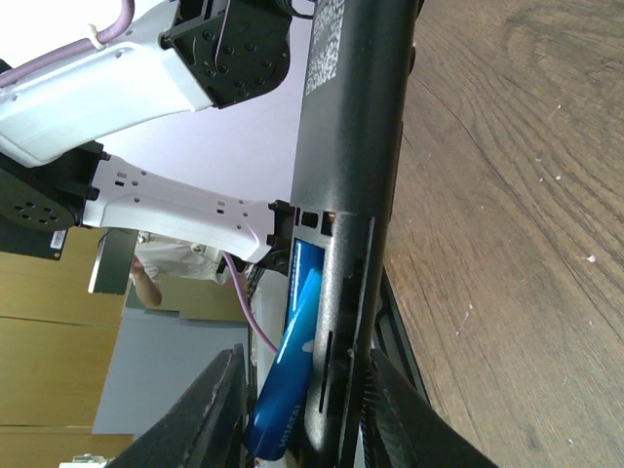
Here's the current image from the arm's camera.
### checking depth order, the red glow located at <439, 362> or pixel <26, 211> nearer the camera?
not found

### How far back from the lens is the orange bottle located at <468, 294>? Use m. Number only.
orange bottle not visible

